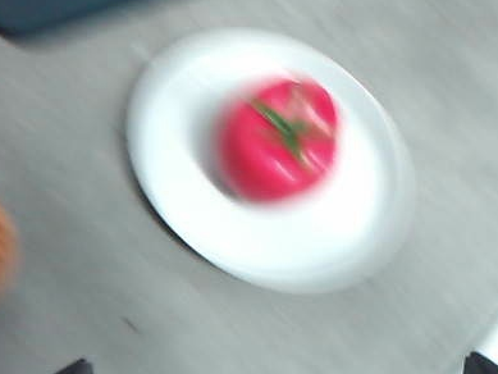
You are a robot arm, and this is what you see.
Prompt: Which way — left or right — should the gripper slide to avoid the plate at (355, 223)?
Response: left

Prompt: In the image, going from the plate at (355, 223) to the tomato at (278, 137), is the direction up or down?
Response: up

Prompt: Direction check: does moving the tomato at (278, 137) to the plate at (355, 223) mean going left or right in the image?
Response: right

